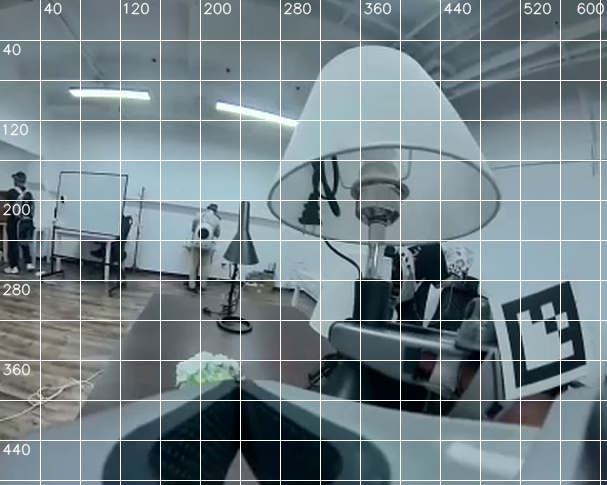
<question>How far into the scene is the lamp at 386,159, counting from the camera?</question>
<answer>It's 24 cm away.</answer>
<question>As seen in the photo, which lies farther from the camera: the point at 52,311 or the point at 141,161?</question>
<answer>I think the point at 141,161.</answer>
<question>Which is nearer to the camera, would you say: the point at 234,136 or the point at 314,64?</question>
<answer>The point at 314,64 sits closer.</answer>
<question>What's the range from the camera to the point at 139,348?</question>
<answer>I'd say 51 cm.</answer>
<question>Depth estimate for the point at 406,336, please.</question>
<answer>17 cm, roughly.</answer>
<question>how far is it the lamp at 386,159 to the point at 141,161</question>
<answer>446 cm</answer>
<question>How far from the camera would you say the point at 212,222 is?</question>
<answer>I'd estimate 349 cm.</answer>
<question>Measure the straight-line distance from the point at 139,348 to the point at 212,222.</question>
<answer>It's about 319 cm.</answer>
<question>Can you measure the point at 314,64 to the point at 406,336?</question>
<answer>343 cm or so.</answer>
